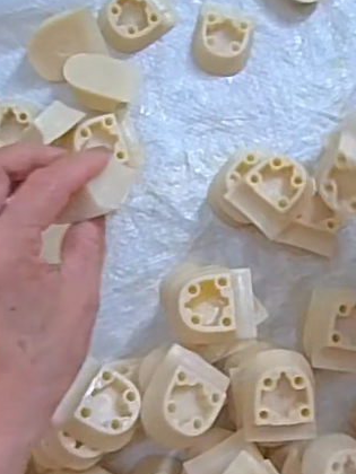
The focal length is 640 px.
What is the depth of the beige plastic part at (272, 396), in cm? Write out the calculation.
Endpoints: (272, 348), (272, 443)
True span ≈ 5.0 cm
Span in pixels = 443 − 348 = 95 px
Depth = focal length × true span ÷ span in pixels = 640 × 5.0 ÷ 95 = 33.7 cm
